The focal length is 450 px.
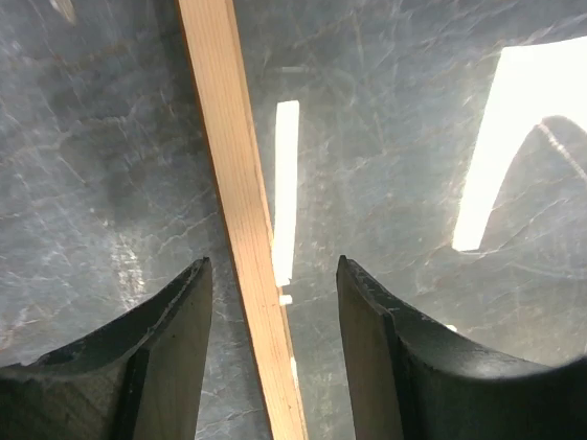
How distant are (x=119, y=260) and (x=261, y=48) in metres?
0.102

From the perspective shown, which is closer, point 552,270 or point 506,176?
point 506,176

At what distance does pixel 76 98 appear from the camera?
15.8cm

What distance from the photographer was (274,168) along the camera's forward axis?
0.623ft

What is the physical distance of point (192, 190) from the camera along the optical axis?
0.600 ft

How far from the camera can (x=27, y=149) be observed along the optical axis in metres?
0.159

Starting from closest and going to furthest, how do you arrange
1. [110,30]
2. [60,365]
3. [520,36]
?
[60,365] → [110,30] → [520,36]

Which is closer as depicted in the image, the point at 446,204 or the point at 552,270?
the point at 446,204

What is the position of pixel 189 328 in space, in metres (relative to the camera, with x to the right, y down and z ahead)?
(-0.025, 0.026, 0.107)

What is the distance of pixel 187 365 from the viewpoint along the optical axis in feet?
0.349

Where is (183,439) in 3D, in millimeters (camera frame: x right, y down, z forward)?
(-25, 50, 103)

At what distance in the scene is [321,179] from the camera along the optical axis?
0.650 ft

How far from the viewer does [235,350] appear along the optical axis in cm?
21.8

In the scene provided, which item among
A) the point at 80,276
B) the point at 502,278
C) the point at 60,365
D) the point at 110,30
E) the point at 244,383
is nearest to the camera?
the point at 60,365

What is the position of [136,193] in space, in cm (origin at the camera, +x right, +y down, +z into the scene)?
(-6.2, -1.0, 17.7)

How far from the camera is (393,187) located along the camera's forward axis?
211 millimetres

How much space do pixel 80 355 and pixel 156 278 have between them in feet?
0.395

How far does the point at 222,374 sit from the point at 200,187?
96mm

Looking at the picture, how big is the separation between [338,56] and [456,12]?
0.055 m

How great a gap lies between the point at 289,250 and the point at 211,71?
0.085 m

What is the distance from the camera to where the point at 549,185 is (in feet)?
0.784

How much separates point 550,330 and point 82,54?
0.962 ft

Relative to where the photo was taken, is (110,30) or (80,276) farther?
(80,276)
